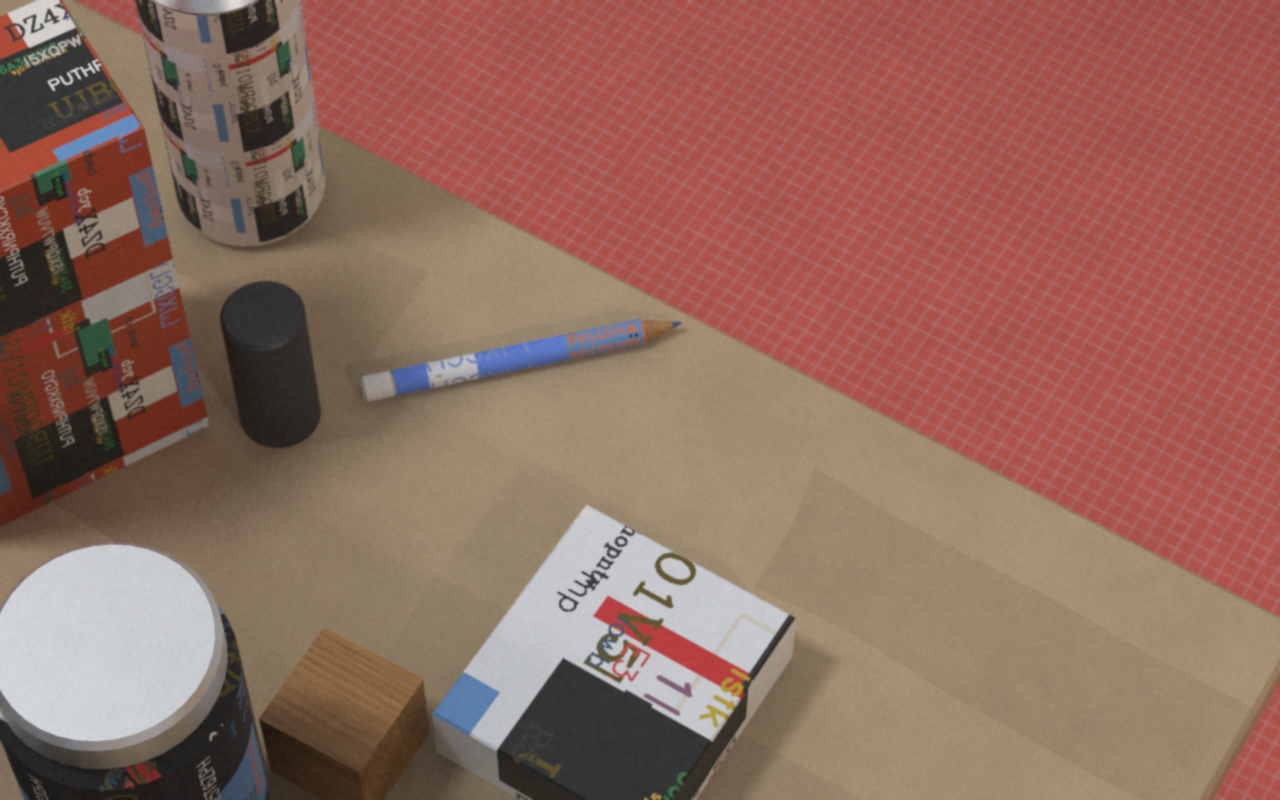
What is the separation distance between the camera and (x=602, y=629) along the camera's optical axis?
943 millimetres

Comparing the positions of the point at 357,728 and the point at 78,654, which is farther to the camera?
the point at 357,728

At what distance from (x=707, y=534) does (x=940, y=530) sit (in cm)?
7.8

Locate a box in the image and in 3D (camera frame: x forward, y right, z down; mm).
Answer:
[614,674], at (934, -8, 86)

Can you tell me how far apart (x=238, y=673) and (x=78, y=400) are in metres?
0.165

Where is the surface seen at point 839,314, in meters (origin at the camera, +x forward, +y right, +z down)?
(2.085, 0.139, -0.060)

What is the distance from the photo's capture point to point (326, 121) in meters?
2.176

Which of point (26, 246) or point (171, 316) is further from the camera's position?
point (171, 316)

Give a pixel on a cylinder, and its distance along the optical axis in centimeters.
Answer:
(271, 363), 96.7 centimeters

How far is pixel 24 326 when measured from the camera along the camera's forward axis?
91.9 centimetres

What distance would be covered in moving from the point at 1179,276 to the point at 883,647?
1184 millimetres

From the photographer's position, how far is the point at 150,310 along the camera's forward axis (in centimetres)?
94.8

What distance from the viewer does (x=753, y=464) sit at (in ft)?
3.311

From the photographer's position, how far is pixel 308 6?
223.5 cm

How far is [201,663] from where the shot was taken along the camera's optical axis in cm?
81.3

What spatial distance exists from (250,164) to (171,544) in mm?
132

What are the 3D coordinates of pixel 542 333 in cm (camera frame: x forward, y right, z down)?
(103.8, -3.4, -2.3)

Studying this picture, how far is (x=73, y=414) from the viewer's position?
0.968m
